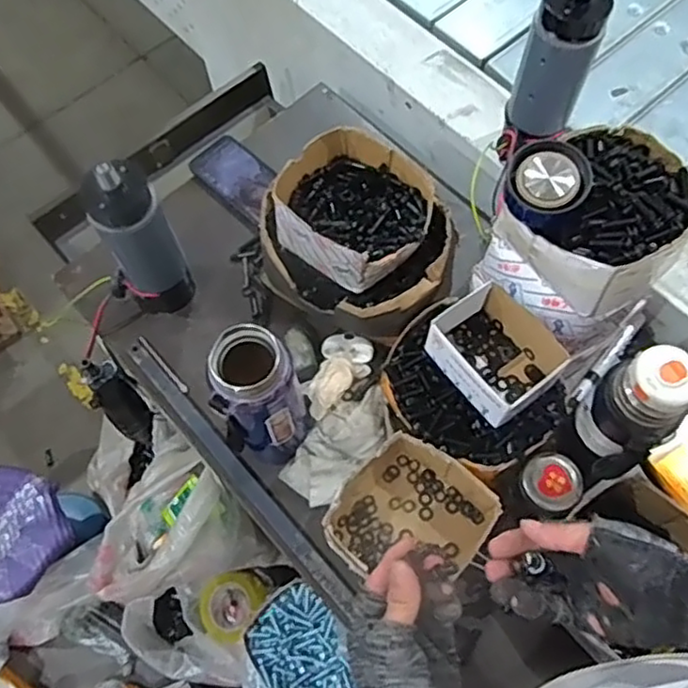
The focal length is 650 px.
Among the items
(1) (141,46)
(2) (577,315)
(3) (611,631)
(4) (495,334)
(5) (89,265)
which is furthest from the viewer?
(1) (141,46)

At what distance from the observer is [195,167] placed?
91.3cm

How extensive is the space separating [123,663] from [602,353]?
3.443 feet

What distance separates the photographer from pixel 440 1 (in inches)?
36.54

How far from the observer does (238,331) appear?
0.567 m

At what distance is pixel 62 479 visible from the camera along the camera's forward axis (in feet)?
4.550

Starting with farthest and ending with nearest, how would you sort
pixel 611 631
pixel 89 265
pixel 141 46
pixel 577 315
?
pixel 141 46
pixel 89 265
pixel 577 315
pixel 611 631

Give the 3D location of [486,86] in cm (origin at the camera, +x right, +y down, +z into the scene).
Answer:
(19.2, -34.8, 87.5)

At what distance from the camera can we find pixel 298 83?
110.5 cm

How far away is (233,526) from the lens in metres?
0.907

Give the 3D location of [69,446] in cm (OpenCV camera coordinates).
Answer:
(-60.9, 22.8, 143.8)

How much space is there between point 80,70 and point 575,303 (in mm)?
1803

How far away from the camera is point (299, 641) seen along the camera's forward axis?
93.0 centimetres

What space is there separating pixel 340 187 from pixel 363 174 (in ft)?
0.114

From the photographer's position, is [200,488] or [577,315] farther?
[200,488]

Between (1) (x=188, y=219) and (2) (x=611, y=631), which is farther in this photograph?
(1) (x=188, y=219)

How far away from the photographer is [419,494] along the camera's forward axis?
72.3 centimetres

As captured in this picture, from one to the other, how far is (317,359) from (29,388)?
96.8 centimetres

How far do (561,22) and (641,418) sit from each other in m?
0.395

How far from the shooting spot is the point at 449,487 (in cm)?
72.2

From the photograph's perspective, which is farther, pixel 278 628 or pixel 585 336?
pixel 278 628

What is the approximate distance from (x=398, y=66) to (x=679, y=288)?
46.7cm

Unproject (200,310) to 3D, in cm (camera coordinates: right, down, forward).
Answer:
(-18.5, -4.3, 83.8)
